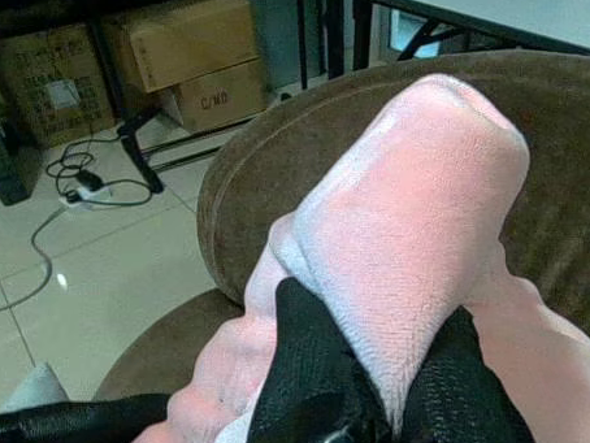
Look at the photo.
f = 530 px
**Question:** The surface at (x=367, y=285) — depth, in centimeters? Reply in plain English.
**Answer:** In camera coordinates, the surface at (x=367, y=285) has a depth of 6.9 cm.

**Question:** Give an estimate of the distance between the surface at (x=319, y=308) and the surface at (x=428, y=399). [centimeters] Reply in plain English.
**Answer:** Measured point to point, the surface at (x=319, y=308) and the surface at (x=428, y=399) are 1.9 cm apart.

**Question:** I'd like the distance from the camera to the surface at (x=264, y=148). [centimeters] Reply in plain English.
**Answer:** Looking through the camera, the surface at (x=264, y=148) is about 68.6 cm away.

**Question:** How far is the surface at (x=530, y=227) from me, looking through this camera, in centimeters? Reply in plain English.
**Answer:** Relative to the camera, the surface at (x=530, y=227) sits at a depth of 53.5 cm.

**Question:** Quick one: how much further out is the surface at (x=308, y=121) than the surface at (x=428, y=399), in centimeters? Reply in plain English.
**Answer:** Seen from the camera, the surface at (x=308, y=121) lies further off than the surface at (x=428, y=399) by about 61.7 cm.

